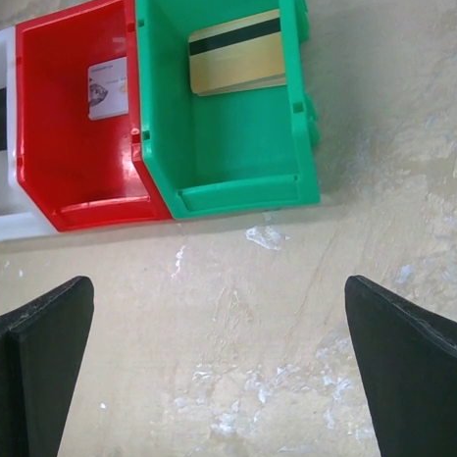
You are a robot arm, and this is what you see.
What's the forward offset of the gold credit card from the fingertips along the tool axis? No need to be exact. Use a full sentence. The remaining forward travel before the fingers are even with the gold credit card is 275 millimeters.
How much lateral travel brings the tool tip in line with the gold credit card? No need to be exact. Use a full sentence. The TCP must translate sideways to align with the gold credit card, by 14 millimeters right.
